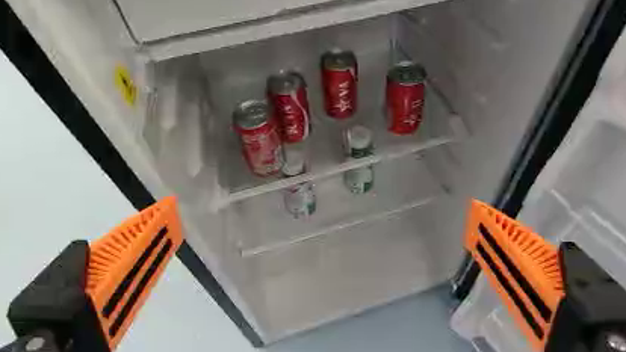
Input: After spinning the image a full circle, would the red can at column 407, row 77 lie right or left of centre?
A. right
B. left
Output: A.
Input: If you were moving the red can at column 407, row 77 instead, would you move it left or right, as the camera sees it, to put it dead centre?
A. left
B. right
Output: A.
